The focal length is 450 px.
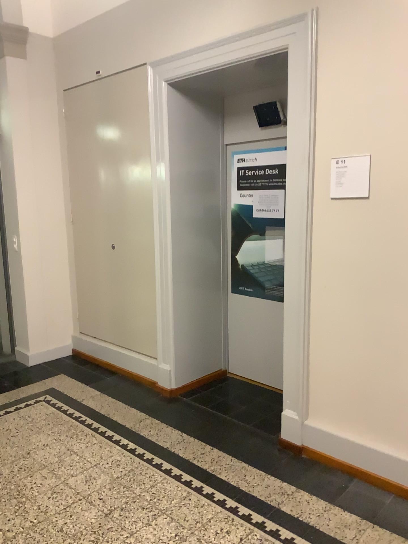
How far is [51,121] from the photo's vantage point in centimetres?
416

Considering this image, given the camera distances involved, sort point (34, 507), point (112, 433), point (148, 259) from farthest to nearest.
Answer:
point (148, 259)
point (112, 433)
point (34, 507)

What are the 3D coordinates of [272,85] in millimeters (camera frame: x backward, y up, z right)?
(-3197, 1281, 488)

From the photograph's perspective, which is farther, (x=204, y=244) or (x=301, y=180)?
(x=204, y=244)

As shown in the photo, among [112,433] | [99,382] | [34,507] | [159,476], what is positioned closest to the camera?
[34,507]

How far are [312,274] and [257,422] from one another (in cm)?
119

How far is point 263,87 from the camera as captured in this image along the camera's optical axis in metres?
3.24

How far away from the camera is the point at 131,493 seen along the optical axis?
2377 millimetres

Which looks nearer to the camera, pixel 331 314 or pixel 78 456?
pixel 331 314

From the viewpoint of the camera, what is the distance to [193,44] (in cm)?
299

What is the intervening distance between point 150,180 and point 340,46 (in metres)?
1.63

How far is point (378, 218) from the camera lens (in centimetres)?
230

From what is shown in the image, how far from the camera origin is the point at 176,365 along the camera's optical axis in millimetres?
3568

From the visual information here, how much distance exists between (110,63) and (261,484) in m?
3.20

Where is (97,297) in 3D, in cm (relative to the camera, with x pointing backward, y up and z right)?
(-420, -29, -98)

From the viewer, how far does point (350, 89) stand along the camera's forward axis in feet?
7.59

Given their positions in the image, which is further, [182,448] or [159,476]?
[182,448]

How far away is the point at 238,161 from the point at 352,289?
1.63 metres

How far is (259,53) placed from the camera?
2.64m

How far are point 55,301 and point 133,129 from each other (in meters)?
1.88

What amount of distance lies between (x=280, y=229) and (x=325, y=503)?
1886mm

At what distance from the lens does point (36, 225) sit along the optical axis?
13.8 feet

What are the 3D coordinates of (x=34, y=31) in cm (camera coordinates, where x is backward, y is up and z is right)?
(-399, 207, -150)
